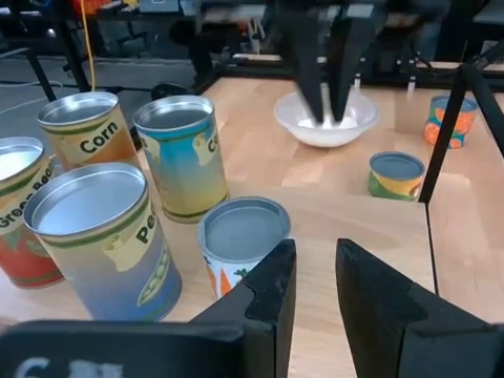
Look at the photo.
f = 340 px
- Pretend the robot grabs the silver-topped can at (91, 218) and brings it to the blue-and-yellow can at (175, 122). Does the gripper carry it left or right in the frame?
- Right.
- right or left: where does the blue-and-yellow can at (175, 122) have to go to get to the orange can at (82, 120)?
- Left.
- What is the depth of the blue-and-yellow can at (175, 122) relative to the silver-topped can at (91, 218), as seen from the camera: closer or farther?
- Farther.
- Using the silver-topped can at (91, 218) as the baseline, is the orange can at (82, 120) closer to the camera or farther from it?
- Farther.
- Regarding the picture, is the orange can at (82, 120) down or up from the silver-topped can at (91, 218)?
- Up.
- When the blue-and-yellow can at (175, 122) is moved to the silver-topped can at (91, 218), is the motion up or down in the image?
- Down.
